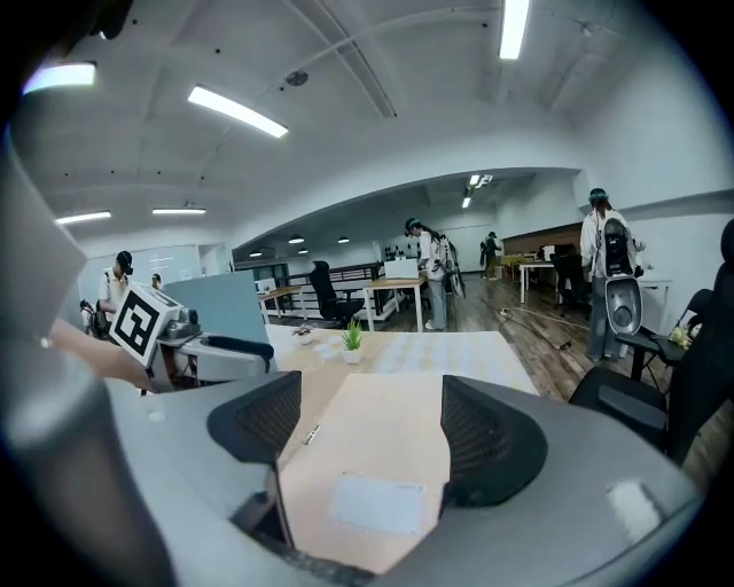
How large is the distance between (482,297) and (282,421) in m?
4.11

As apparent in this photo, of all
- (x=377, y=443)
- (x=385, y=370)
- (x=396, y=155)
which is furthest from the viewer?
(x=396, y=155)

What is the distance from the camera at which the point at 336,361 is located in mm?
500

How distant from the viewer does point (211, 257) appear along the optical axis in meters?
4.23

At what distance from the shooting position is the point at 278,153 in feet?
9.02

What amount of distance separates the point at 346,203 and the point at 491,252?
15.059ft

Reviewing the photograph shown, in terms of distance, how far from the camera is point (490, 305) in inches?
109.94

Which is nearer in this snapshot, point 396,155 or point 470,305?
point 396,155

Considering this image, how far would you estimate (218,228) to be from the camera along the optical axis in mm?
3948

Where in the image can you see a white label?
(377, 503)

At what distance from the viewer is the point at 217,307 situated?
1.158ft

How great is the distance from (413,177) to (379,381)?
263.9cm

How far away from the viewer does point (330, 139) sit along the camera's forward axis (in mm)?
2471

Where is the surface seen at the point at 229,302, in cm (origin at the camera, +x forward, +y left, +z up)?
(38.5, 37.1, -2.9)

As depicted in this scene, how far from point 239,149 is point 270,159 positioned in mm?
722

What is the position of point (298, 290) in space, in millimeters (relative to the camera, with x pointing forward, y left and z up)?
(3305, 1424, 9)

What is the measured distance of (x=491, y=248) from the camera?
465.5 centimetres

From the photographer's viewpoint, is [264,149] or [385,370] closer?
[385,370]
